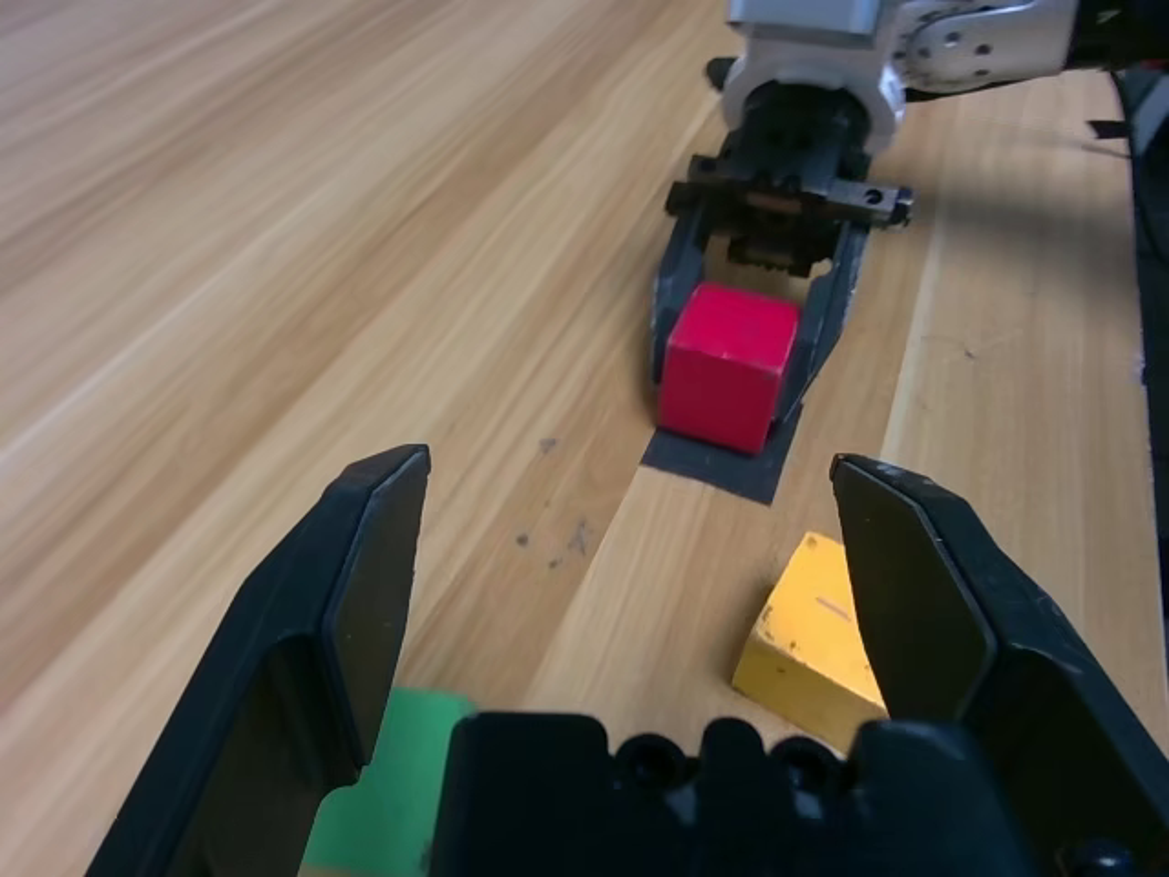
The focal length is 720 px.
For my lab report, what is the width of the red block at pixel (727, 364)?
Answer:
About 0.040 meters
Sanity check: how long is the red block at pixel (727, 364) really?
Answer:
About 0.056 meters
For this photo, is the green block at pixel (377, 804) or the red block at pixel (727, 364) closer to the camera?
Answer:
The green block
